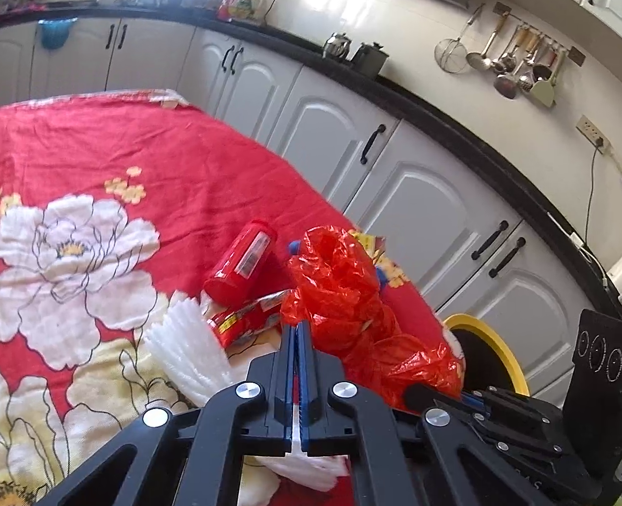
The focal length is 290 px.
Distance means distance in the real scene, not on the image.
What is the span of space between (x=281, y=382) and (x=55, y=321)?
6.28 inches

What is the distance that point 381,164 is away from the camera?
0.758m

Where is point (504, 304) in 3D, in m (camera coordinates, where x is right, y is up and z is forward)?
(0.487, -0.123, 0.613)

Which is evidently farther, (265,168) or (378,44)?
(378,44)

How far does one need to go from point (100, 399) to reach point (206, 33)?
155.8cm

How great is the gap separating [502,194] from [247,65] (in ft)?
3.280

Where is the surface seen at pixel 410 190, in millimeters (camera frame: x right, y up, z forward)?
(258, 161, 723)

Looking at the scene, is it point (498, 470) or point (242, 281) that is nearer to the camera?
point (498, 470)

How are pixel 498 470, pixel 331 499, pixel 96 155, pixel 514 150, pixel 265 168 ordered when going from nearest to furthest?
pixel 498 470, pixel 331 499, pixel 96 155, pixel 265 168, pixel 514 150

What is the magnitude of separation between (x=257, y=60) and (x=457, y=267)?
990mm

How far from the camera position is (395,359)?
0.537ft

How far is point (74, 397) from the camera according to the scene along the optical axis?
11.0 cm

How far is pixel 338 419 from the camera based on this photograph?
0.238ft

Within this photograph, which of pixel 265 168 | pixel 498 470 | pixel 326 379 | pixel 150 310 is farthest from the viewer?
pixel 265 168

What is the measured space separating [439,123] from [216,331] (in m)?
0.669

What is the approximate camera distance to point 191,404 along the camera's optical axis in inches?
5.86

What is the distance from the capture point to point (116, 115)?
345 millimetres

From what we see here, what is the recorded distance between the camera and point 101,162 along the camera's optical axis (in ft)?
0.847

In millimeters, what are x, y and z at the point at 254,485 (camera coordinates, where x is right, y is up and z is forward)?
(-30, -132, 127)

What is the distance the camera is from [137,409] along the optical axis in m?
0.129

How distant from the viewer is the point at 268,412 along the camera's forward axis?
74mm

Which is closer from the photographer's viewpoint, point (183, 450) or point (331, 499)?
point (183, 450)

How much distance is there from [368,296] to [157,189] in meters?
0.236
